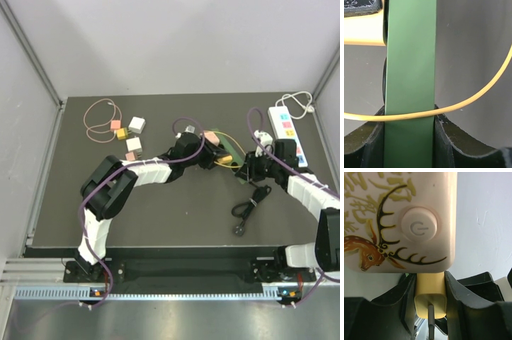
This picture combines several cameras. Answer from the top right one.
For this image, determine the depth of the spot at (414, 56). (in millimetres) 111 mm or so.
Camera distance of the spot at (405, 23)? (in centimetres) It's 11 cm away.
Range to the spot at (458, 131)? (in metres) Looks like 0.10 m.
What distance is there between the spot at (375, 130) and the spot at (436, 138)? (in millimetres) Roughly 35 mm.
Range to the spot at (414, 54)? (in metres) It's about 0.11 m away.
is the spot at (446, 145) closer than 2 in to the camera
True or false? False
